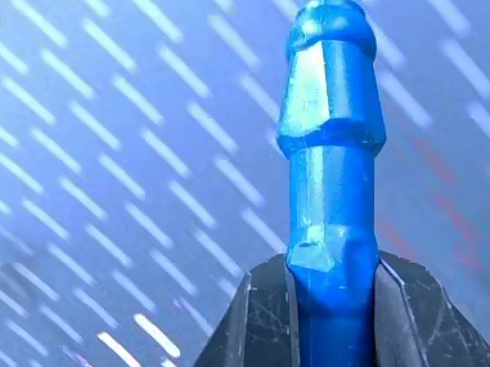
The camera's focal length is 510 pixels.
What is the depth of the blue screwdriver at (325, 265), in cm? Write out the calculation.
Real size ≈ 1.6 cm
Endpoints: (288, 265), (376, 265)
Size in the image = 376 - 288 = 88 px
Depth = focal length · real size / size in the image = 510 · 1.6 / 88 = 9.3 cm
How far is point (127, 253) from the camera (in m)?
0.208
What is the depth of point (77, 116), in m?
0.201
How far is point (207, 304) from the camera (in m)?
0.208
